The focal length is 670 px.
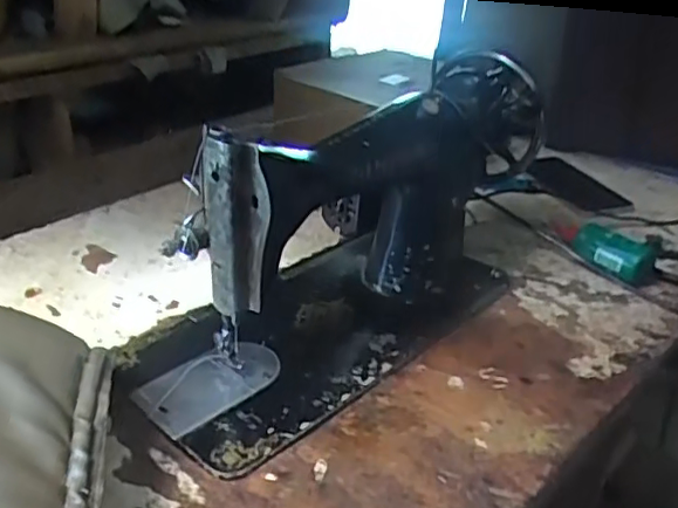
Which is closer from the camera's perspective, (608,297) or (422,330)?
(422,330)

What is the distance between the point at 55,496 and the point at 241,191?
0.21 m

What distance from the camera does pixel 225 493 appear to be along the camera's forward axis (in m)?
0.43

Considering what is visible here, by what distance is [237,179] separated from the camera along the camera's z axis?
0.44 meters

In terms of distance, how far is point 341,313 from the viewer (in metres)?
0.62

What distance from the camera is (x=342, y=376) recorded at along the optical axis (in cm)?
53.5

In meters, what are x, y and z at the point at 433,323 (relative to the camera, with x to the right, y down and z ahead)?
(0.087, 0.064, 0.617)

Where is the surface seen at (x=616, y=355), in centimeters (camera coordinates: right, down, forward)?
(23.9, 8.7, 57.8)

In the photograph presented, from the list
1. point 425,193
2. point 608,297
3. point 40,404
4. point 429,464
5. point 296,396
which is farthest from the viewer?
point 608,297

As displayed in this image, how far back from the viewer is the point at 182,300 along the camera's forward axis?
616mm

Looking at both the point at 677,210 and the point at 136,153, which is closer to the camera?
the point at 677,210

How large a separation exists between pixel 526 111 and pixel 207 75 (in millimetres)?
476

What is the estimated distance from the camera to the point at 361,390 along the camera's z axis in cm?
52.3

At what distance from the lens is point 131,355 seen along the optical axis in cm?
54.4

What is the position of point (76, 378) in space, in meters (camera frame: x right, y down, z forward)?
(-0.163, 0.077, 0.413)

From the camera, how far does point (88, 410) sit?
39.3 cm

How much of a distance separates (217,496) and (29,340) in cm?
16.2

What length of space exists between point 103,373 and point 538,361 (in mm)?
351

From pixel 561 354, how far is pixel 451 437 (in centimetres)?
15.4

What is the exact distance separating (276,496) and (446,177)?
317mm

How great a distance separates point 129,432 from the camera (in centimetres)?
46.9

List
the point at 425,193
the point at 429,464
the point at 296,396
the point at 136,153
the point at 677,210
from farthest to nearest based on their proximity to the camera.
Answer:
1. the point at 136,153
2. the point at 677,210
3. the point at 425,193
4. the point at 296,396
5. the point at 429,464

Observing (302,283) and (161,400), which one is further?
(302,283)
